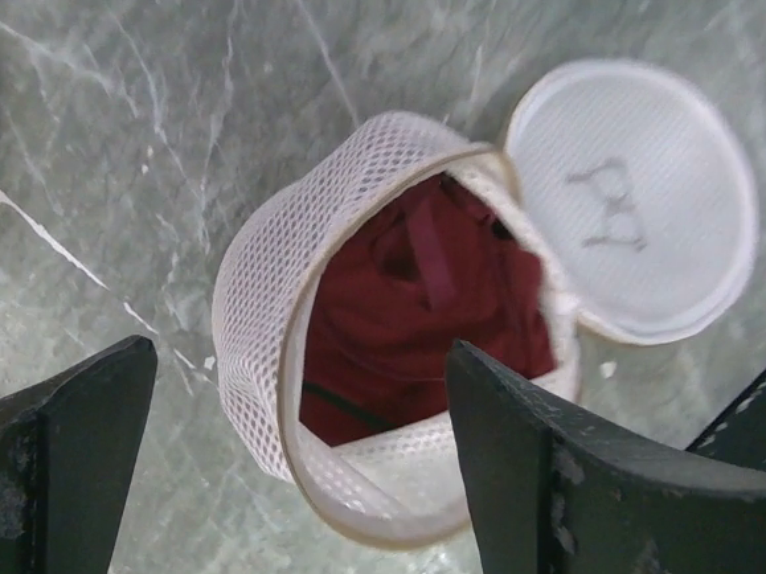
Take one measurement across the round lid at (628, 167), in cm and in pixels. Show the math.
True size: about 16.4 cm
Opposite edges: (575, 62), (708, 324)
Size in pixels = sqrt((708 - 575)^2 + (324 - 62)^2) = 294 px
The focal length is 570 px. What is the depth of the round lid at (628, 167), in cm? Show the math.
Distance = focal length * true size / size in pixels = 570 * 16.4 / 294 = 31.8 cm
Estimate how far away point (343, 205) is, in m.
0.210
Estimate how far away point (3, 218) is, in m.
0.337
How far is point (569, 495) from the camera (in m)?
0.075
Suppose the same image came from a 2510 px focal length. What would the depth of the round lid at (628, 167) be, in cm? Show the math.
Distance = focal length * true size / size in pixels = 2510 * 16.4 / 294 = 140.0 cm
